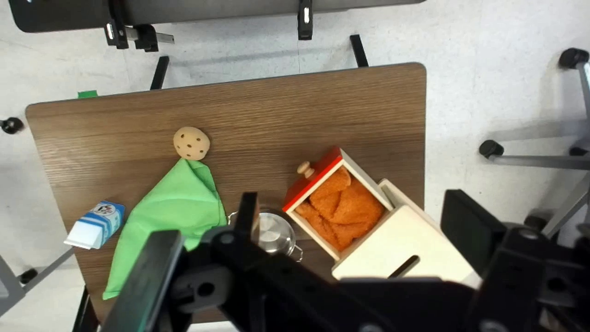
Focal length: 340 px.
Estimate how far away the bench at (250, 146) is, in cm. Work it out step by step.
Real size ≈ 61.1 cm
Edges: (42, 160), (424, 135)
Size in the image = √((424 - 42)² + (160 - 135)²) = 383 px
Distance = focal length · real size / size in the image = 340 · 61.1 / 383 = 54.2 cm
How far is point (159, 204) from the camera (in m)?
0.561
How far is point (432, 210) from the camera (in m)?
1.309
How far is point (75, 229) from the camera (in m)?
0.487
